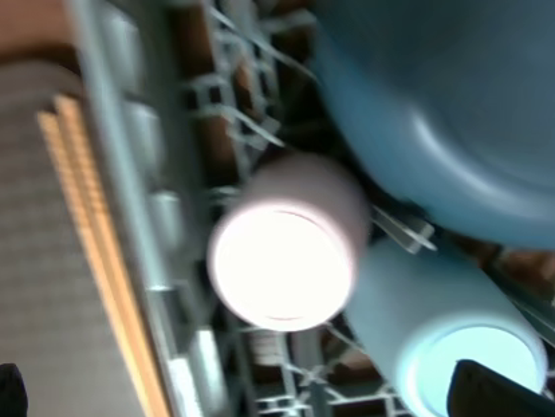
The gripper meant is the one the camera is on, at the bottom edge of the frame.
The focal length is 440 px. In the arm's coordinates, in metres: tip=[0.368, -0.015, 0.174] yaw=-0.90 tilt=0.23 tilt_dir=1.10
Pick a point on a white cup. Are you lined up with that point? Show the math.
White cup: at (288, 240)
Where the gripper would land: (246, 286)
Offset right in the image ≈ 0.016 m
Offset up in the image ≈ 0.020 m
Image right, in the arm's axes = (cos(yaw), sin(yaw)) = (cos(-0.90), sin(-0.90)) = (0.622, -0.783)
Image up, in the arm's axes = (-sin(yaw), cos(yaw)) = (0.783, 0.622)
Move = offset right · image right + offset up · image up = 0.016 · (0.622, -0.783) + 0.020 · (0.783, 0.622) = (0.026, 0.000) m
Target = tip + move = (0.368, -0.015) + (0.026, 0.000) = (0.394, -0.015) m
Distance to move = √(0.026² + 0.000²) = 0.026 m
Lined up (within 0.02 m)? 0.026 ≥ 0.02, so no
